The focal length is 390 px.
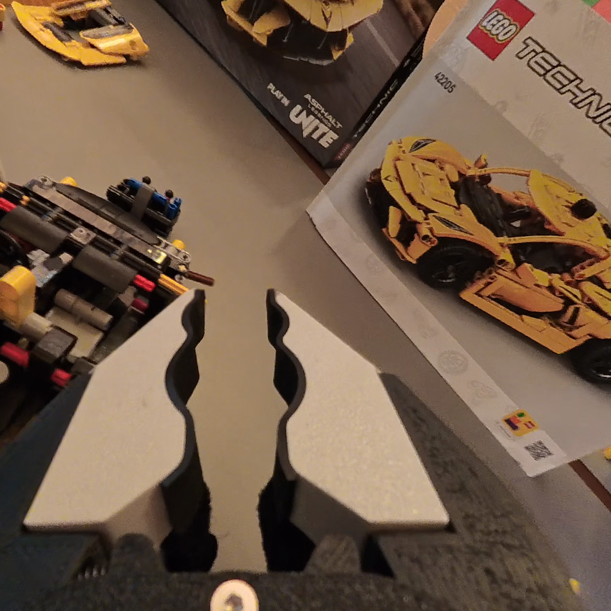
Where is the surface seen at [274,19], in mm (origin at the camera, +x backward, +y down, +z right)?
(-402, -271, -35)

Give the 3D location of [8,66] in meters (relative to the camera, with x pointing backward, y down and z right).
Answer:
(-0.256, -0.164, -0.208)

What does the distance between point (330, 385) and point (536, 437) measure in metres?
0.272

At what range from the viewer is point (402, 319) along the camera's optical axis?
33.0 cm

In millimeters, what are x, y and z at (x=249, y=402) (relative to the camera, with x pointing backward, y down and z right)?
(-206, 54, -32)

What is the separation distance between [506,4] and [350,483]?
0.294 meters

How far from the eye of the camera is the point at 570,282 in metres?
0.276

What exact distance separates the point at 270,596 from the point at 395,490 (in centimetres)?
2.9

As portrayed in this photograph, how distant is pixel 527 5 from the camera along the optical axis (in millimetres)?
255

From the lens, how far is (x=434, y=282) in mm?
313

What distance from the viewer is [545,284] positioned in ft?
0.925

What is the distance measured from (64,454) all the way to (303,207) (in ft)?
1.059

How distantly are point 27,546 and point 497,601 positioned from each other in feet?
0.224

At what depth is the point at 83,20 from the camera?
33.5 cm

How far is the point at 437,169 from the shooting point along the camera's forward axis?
0.294 meters

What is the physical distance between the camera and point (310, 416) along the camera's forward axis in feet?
0.270

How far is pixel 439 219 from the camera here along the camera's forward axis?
0.301m
